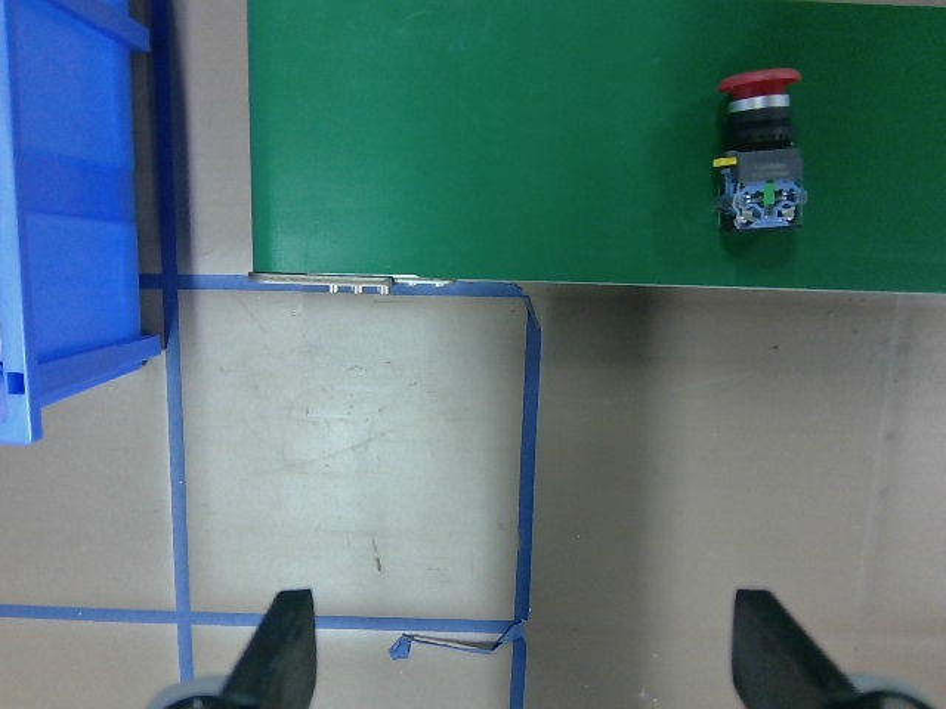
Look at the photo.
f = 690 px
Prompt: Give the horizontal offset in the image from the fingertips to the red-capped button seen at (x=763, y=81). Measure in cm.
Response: right 12.9

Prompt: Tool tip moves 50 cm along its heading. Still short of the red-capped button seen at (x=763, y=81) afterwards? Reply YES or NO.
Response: NO

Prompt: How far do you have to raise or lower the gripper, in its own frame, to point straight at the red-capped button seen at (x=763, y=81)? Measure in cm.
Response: up 17.4

